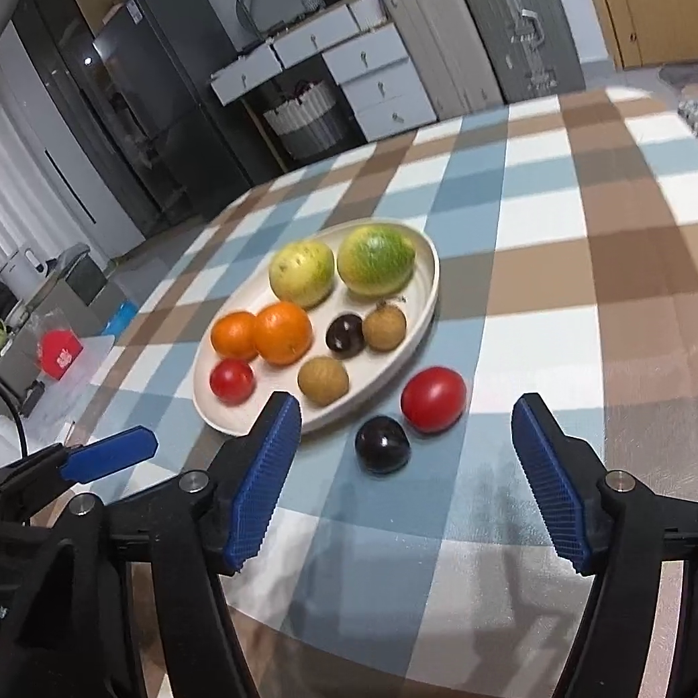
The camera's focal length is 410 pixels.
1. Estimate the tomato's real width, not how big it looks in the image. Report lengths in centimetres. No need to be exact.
3
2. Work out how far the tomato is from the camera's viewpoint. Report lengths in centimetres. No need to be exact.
19
